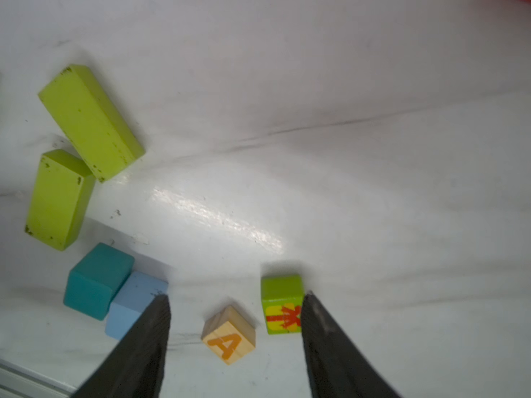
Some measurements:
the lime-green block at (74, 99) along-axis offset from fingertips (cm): 8
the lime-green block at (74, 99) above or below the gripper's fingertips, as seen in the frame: above
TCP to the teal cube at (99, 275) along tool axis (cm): 5
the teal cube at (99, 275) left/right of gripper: left
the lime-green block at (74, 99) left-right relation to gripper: left
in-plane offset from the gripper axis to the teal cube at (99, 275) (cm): left 9 / down 4
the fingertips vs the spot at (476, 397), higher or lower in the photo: higher
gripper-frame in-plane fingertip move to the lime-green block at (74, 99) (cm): left 9 / up 6
